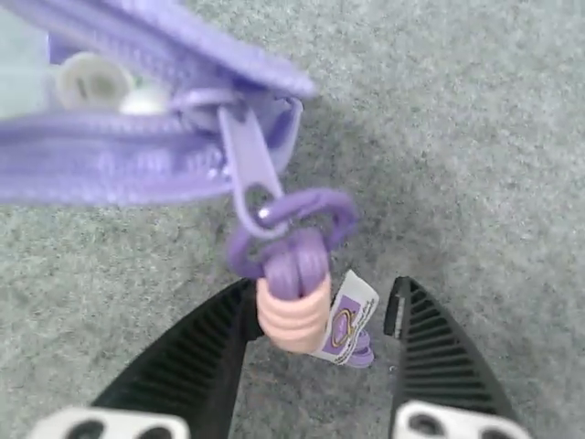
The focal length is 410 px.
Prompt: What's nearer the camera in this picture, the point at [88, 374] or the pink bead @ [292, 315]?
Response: pink bead @ [292, 315]

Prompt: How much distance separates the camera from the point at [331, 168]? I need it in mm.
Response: 227

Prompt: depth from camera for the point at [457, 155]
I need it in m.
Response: 0.227

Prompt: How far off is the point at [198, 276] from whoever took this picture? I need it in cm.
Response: 20.8

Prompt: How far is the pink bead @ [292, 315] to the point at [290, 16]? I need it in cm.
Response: 22.2

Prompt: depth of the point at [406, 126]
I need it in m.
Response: 0.235

